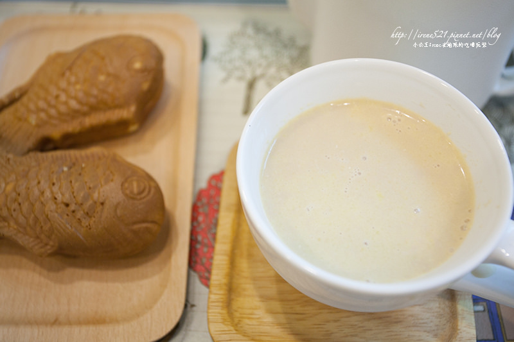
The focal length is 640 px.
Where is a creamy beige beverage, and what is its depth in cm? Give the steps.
Location: (367, 191)
Endpoints: (265, 160), (471, 220)
Apparent size = √((471 - 265)² + (220 - 160)²) = 215 px
Physical size ≈ 8.0 cm
Distance from the camera = focal length × physical size / apparent size = 640 × 8.0 / 215 = 23.8 cm
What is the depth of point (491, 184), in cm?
22.1
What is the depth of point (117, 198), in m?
0.26
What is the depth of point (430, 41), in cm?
25.3
